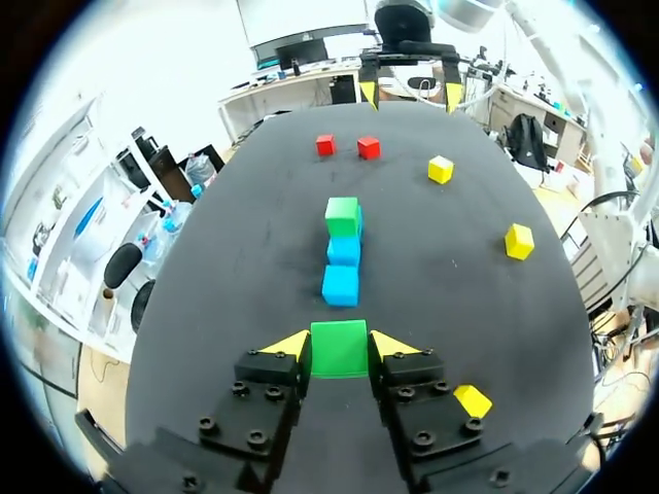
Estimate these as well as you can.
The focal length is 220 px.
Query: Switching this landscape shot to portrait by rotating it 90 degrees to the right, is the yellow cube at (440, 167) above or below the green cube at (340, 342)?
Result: Below
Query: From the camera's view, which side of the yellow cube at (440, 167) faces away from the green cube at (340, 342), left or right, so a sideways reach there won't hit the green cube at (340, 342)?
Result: Right
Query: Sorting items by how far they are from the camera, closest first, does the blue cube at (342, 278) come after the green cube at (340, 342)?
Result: Yes
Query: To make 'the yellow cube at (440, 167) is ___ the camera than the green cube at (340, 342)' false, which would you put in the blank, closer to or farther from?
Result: Closer to
